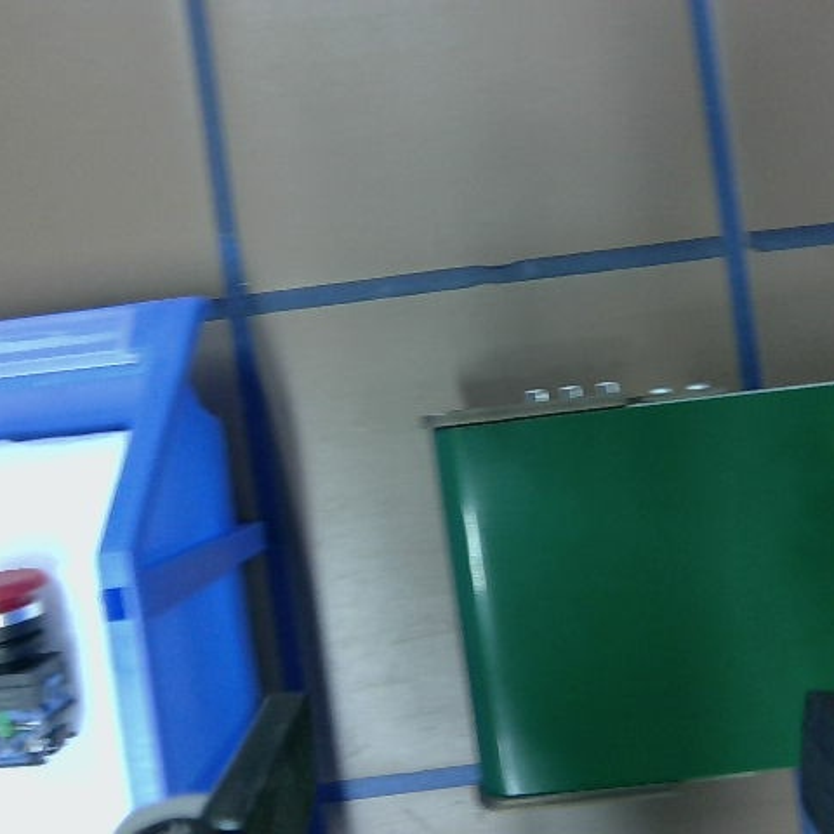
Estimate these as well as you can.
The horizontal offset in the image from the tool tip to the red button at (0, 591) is 21.8 centimetres left.
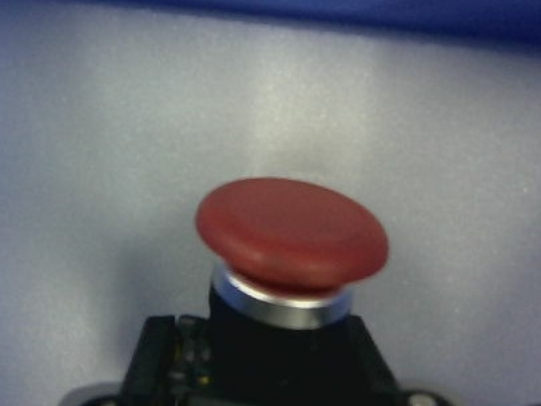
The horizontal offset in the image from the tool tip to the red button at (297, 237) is 0.8 centimetres right.
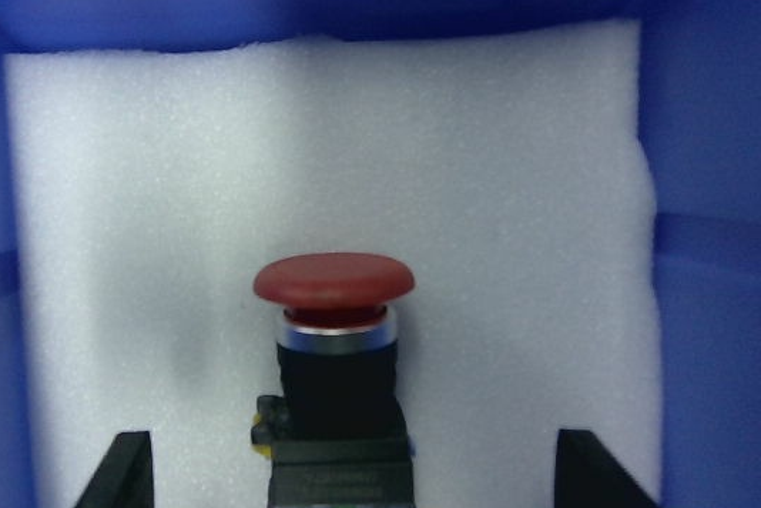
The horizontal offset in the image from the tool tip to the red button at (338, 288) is 0.6 centimetres left.
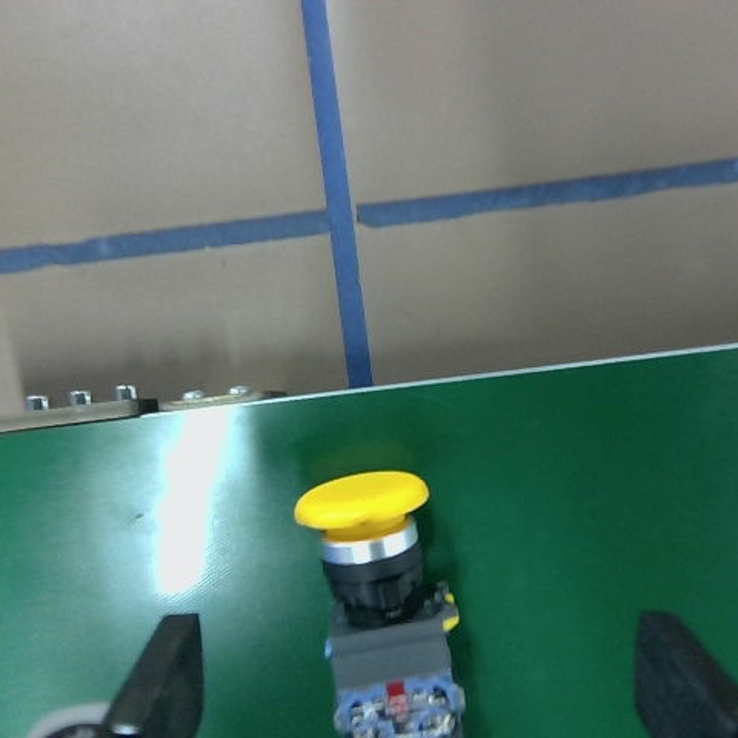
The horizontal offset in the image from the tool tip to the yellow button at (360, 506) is 1.6 centimetres left.
